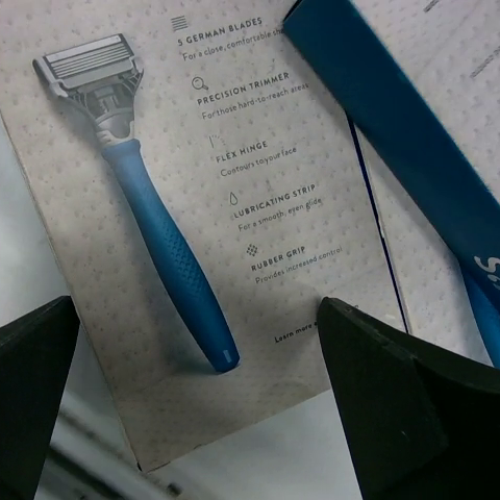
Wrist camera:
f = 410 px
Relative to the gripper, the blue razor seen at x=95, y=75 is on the left.
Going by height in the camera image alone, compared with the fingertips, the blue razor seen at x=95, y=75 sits higher.
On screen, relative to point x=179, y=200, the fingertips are lower.
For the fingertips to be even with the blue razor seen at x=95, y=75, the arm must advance 3.7 cm.
